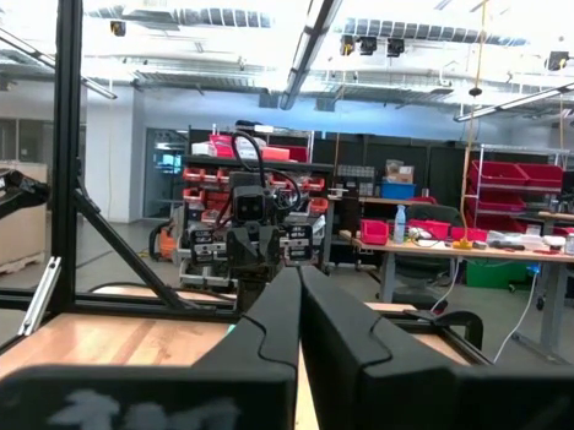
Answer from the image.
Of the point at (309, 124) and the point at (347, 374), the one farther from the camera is the point at (309, 124).
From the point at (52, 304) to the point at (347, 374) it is 0.79 m.
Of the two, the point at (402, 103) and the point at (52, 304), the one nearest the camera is the point at (52, 304).
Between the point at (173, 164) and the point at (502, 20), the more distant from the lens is the point at (173, 164).
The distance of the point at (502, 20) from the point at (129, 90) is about 4.13 m.
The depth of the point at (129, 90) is 4.94 m.
